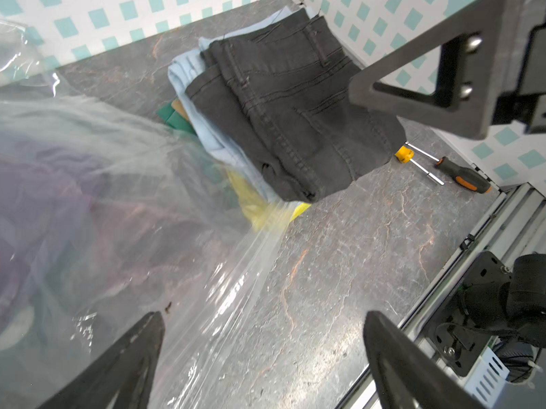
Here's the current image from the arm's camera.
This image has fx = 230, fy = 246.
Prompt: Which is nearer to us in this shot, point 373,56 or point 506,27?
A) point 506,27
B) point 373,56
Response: A)

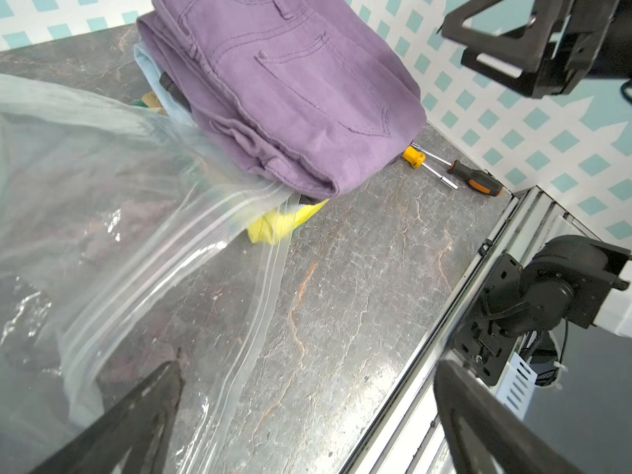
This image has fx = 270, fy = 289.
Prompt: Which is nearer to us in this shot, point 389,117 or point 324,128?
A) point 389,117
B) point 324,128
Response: B)

